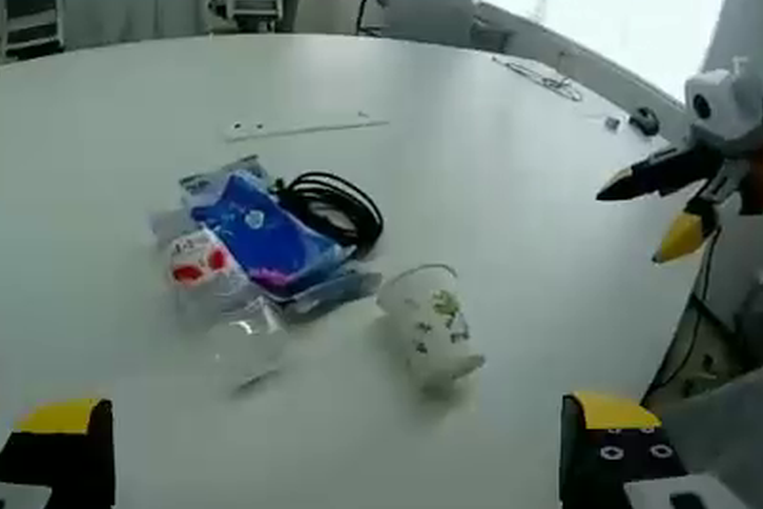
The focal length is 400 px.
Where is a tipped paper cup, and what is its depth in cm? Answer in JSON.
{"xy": [432, 326], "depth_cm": 28.0}
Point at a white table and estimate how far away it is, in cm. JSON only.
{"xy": [517, 155], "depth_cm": 69.8}
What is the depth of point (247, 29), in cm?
320.3
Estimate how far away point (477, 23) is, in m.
2.305
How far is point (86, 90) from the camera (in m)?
0.609
